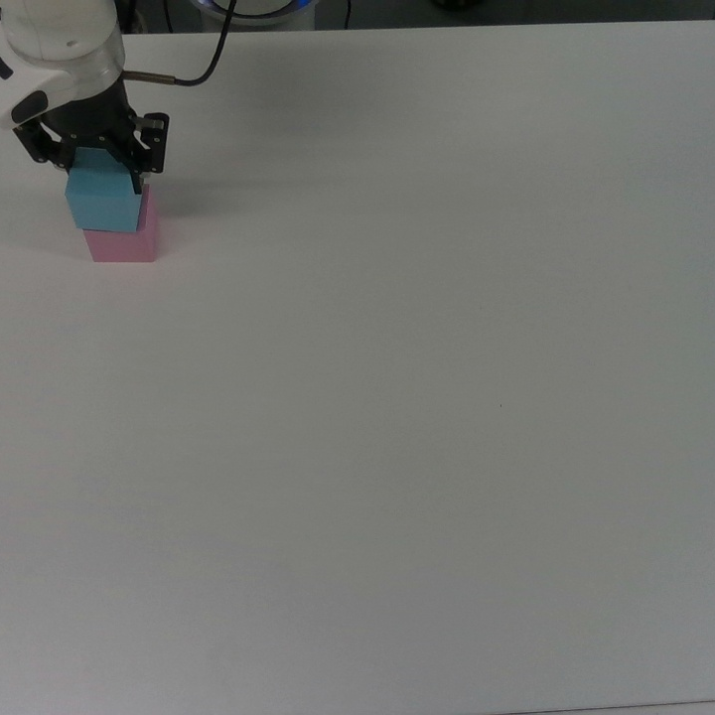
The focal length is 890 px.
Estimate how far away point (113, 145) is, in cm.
80.8
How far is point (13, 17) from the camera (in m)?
0.648
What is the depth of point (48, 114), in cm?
75.6
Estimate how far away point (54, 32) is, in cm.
65.1
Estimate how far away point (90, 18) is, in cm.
65.8
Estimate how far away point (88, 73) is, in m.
0.695
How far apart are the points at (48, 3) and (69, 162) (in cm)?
25.0
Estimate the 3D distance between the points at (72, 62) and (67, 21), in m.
0.038
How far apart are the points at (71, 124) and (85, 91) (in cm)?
5.2
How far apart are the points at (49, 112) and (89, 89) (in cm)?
5.9
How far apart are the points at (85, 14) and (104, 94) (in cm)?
9.3
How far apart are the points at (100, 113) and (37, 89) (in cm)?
7.4
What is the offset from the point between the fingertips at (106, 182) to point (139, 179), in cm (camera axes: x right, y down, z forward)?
3.7, 0.1, -2.0
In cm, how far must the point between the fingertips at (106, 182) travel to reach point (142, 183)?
4.2
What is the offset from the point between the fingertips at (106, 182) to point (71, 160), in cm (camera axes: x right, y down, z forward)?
-2.7, -1.6, -2.9
